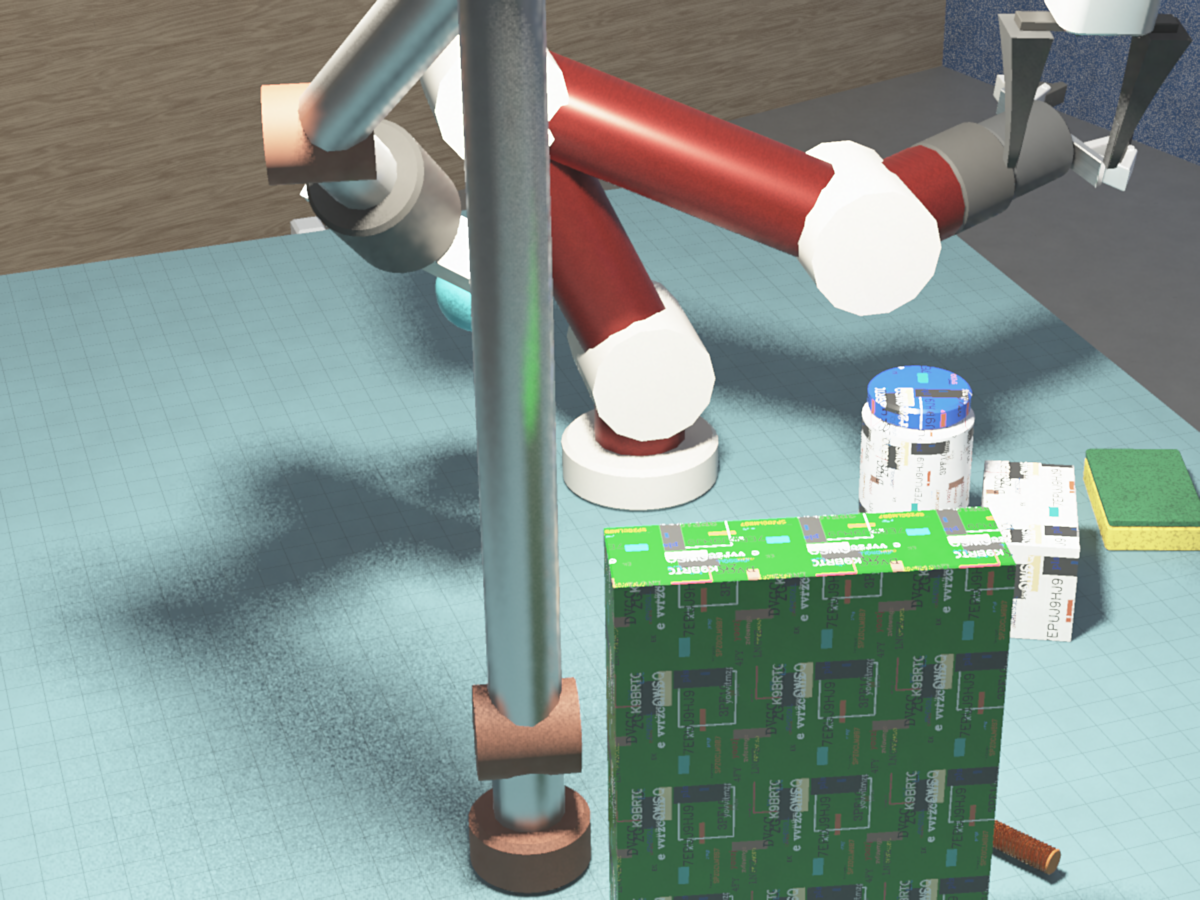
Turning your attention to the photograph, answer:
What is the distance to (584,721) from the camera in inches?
56.88

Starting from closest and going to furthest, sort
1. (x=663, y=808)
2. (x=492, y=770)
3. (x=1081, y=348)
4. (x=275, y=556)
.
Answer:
1. (x=663, y=808)
2. (x=492, y=770)
3. (x=275, y=556)
4. (x=1081, y=348)

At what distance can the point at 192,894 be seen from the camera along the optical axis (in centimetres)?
130.0

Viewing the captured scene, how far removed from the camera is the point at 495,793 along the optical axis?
4.236 feet

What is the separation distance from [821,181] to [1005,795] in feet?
1.416

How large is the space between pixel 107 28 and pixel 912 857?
10.677ft

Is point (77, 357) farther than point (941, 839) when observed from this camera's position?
Yes

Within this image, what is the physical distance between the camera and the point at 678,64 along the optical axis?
4.883 meters

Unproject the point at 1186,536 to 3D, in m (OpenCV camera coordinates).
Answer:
(0.414, 0.061, 1.610)

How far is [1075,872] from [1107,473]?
1.427 feet

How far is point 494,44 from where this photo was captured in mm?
1059

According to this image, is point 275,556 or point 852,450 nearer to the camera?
point 275,556

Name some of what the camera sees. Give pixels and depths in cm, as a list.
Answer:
- sponge (1143, 499): 163.1 cm

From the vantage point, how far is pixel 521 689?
1242 millimetres

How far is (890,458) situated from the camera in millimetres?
1521

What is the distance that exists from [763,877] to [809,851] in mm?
28

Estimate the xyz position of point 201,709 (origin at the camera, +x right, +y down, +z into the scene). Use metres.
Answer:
(-0.256, 0.166, 1.463)

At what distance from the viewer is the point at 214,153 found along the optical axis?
4.330 metres
